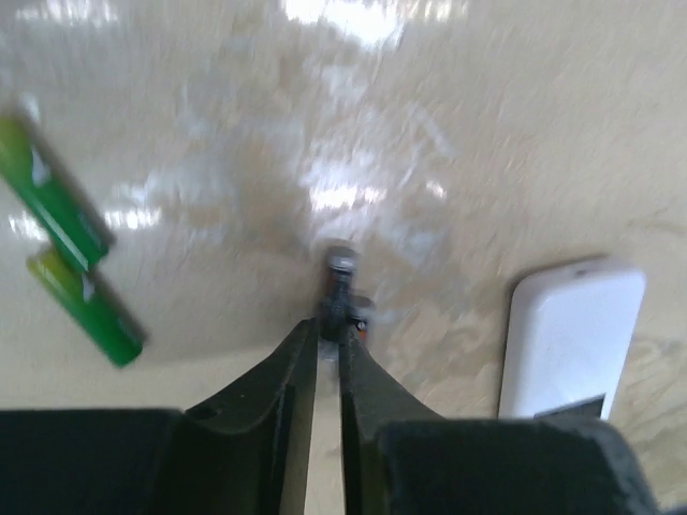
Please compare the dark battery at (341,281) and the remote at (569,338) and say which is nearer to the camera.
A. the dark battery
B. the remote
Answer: A.
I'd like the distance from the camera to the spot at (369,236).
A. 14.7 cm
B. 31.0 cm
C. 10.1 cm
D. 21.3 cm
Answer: A.
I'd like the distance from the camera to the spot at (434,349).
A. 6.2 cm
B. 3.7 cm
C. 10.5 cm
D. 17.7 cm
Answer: D.
